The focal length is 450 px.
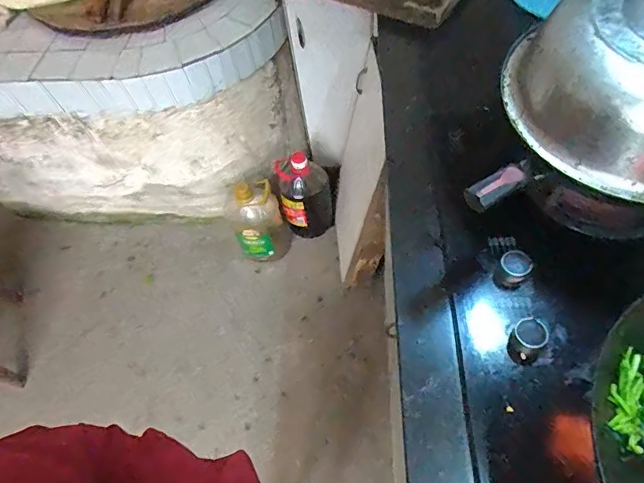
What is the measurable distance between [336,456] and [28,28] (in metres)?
1.32

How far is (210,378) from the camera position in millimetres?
1349

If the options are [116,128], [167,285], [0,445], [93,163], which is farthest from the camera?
[167,285]

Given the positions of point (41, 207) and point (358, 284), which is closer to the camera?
point (358, 284)

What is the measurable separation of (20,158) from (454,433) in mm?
1369

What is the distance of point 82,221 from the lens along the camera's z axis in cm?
160.7

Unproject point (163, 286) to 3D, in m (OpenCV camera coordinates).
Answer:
(-0.539, 0.154, 1.536)

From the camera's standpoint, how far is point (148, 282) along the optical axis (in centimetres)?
154.8

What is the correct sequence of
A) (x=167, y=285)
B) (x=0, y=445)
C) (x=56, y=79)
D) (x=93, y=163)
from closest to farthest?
(x=0, y=445) → (x=56, y=79) → (x=93, y=163) → (x=167, y=285)

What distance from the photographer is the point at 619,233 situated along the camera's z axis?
2.027 ft

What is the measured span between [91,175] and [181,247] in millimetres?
389

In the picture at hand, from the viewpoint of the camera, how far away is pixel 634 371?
1.395ft

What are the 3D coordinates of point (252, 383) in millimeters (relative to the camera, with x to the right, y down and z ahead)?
(-206, 422, 1342)

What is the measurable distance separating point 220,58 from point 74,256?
3.267ft

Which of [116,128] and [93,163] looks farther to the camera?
[93,163]

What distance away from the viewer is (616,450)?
40.9cm

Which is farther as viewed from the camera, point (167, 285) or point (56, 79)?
point (167, 285)

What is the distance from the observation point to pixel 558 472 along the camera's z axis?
473mm

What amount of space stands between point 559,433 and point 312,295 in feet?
3.23

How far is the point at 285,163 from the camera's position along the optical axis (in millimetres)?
1387

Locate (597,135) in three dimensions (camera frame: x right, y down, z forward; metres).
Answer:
(0.281, -0.108, 0.460)

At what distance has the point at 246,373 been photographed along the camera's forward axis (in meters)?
1.35

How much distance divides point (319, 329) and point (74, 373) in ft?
2.51
